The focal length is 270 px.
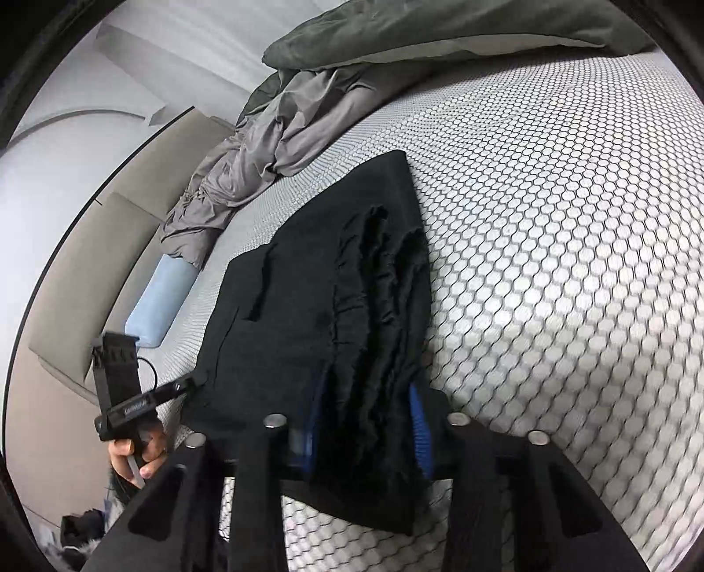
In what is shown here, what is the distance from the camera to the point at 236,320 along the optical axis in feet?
0.843

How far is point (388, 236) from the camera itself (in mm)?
182

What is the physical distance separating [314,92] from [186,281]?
0.726 metres

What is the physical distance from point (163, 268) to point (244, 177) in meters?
0.463

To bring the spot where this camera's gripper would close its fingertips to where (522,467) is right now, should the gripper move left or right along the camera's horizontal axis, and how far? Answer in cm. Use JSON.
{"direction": "right", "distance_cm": 4.5}

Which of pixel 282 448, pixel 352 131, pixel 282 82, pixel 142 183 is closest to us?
pixel 282 448

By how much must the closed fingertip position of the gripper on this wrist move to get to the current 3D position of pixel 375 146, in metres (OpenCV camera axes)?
(0.024, -0.259, 0.228)

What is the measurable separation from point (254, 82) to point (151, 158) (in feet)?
2.653

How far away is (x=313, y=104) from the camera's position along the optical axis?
49.2 centimetres

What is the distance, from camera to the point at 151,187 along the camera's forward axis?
110.6 centimetres

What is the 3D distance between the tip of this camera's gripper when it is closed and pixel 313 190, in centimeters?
37.3

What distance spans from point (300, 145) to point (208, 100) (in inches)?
65.47

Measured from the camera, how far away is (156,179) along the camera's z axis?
113.2cm

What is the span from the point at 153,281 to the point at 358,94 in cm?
91.9

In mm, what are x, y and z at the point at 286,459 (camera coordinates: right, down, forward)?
(-20, 45, 64)

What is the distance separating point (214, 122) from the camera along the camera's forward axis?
1485 mm

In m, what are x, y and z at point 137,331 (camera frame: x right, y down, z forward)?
(-0.751, 0.118, 0.690)

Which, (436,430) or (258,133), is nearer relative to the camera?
(436,430)

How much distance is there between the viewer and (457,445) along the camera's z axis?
0.066 m

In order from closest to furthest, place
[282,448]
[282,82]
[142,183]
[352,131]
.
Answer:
[282,448]
[352,131]
[282,82]
[142,183]

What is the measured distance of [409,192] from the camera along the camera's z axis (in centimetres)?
20.6

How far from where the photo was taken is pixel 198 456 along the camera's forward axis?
56 mm

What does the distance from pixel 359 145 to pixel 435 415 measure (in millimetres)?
436

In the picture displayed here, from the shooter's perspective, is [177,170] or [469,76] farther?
[177,170]

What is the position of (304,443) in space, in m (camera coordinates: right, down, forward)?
(-0.016, 0.042, 0.069)

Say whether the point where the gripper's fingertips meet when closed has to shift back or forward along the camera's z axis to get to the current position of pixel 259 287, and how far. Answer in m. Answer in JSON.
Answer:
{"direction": "forward", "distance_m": 0.123}

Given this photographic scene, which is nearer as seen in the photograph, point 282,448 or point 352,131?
point 282,448
